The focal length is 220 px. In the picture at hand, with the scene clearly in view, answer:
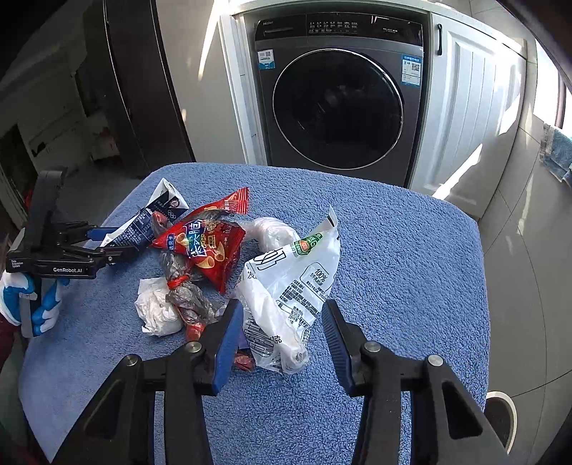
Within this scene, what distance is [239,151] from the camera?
2.944 ft

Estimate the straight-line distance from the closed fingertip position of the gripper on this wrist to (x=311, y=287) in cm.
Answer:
3.7

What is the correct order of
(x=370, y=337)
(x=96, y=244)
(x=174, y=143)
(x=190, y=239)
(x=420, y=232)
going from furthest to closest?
(x=174, y=143) → (x=96, y=244) → (x=420, y=232) → (x=190, y=239) → (x=370, y=337)

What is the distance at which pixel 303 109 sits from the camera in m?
0.693

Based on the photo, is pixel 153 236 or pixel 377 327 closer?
pixel 377 327

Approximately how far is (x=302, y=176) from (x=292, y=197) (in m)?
0.055

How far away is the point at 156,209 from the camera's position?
0.232 metres

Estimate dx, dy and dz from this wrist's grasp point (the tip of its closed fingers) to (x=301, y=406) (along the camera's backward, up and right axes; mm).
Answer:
(-1, -78, 13)

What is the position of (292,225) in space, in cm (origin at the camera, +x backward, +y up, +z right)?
(-24.6, 2.7, 1.2)

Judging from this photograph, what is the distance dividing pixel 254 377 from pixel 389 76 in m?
0.818

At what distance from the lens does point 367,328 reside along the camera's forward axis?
0.535ft

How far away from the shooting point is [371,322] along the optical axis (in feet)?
0.544

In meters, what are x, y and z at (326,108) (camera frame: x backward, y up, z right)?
(-0.659, 0.501, 0.160)

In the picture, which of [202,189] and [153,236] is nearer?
[153,236]

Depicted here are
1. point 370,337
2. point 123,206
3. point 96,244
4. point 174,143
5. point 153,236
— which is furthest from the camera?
point 174,143

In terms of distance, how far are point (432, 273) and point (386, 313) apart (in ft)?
0.235

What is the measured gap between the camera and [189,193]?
32.3 cm

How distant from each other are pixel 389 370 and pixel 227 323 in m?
0.070

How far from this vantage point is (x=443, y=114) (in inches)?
19.74

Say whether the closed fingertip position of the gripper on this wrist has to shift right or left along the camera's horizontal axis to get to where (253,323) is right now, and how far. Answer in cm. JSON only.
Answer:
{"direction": "left", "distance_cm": 2.0}

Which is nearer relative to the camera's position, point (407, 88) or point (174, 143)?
point (407, 88)

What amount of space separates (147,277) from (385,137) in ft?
2.618

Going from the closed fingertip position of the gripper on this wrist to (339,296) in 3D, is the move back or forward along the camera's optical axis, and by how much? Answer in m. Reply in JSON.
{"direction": "forward", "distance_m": 0.057}

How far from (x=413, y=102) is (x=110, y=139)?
2886 millimetres

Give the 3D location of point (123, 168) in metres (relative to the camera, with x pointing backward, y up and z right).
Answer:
(-1.793, 0.867, -1.707)

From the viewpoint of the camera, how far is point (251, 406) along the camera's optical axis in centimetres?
13.4

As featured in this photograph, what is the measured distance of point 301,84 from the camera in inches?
24.31
